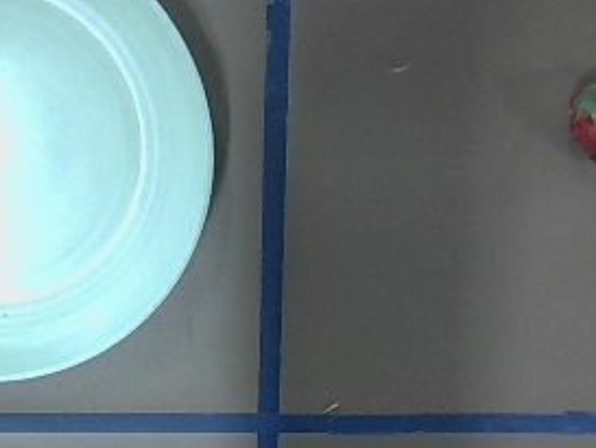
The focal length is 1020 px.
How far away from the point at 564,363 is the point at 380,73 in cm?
16.0

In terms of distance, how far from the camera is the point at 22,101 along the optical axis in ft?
1.39

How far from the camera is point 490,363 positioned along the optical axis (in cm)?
48.0

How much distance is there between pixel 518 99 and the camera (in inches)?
17.67

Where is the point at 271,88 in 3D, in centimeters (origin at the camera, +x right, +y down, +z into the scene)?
(-1.2, -5.7, 43.8)

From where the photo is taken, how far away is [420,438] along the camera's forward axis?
1.598 feet

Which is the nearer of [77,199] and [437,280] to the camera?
[77,199]

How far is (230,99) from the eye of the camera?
43.8 cm

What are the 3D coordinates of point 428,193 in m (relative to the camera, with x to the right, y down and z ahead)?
(0.056, -0.013, 0.456)

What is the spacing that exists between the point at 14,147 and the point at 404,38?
17.0cm

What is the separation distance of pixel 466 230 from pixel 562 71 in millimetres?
77

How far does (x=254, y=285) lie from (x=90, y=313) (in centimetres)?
7.5

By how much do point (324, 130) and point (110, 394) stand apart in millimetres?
156

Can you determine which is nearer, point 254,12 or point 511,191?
point 254,12

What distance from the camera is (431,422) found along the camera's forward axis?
19.11 inches

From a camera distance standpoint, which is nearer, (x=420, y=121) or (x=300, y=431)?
(x=420, y=121)

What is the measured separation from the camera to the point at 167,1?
424 mm

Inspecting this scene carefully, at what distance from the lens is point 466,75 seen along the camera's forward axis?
44.4 centimetres

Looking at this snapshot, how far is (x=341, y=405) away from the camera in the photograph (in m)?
0.48

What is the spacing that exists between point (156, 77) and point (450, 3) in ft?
0.41

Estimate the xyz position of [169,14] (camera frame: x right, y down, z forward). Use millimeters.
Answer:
(-54, -87, 425)
